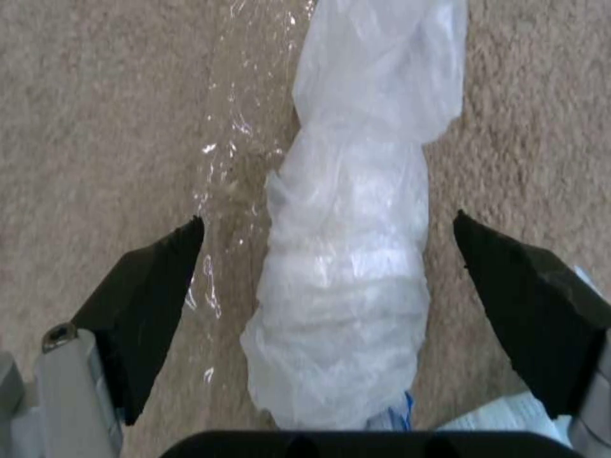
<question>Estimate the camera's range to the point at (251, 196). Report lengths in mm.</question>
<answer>142 millimeters</answer>
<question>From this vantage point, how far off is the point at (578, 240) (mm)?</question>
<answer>151 millimeters</answer>
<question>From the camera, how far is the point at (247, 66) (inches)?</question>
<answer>5.6 inches</answer>
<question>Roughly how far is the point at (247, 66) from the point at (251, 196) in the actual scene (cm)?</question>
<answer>4.5 centimeters</answer>
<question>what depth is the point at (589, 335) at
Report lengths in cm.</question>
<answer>7.1 centimeters</answer>
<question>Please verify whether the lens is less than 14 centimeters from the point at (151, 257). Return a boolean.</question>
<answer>true</answer>
